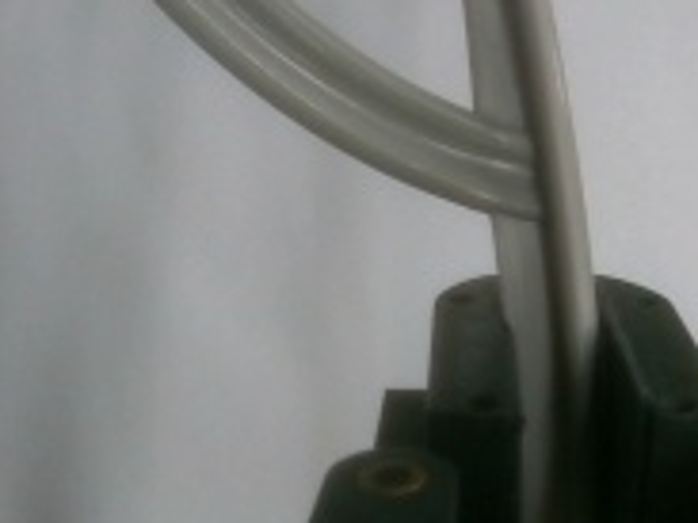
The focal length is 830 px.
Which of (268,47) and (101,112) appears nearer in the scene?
(268,47)

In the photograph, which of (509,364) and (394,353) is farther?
(394,353)

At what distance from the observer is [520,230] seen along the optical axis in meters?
0.090

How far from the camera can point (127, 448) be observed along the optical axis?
0.138 meters

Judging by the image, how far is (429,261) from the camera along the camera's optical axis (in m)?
0.203

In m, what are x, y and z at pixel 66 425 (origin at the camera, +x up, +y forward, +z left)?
(-0.025, 0.131, 0.042)

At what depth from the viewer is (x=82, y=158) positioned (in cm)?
14.7

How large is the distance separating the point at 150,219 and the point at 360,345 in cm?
5.4

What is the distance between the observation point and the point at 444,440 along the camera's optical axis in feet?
0.249

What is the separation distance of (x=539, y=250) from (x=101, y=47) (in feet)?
0.322

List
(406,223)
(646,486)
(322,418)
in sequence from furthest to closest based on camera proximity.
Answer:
(406,223)
(322,418)
(646,486)

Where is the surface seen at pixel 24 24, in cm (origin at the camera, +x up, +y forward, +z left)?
(3.8, 14.5, 5.2)

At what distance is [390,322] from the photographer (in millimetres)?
190

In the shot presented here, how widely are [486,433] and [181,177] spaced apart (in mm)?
100

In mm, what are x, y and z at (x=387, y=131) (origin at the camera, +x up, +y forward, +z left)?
(14, 88, -4)

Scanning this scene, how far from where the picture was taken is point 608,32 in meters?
0.297

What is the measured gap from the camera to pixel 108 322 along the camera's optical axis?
0.143m

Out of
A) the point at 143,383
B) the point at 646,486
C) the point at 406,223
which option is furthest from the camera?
the point at 406,223

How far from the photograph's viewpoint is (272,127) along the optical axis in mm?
178

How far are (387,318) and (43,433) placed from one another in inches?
3.24

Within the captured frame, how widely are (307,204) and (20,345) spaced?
6.8 cm

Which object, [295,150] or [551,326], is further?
[295,150]
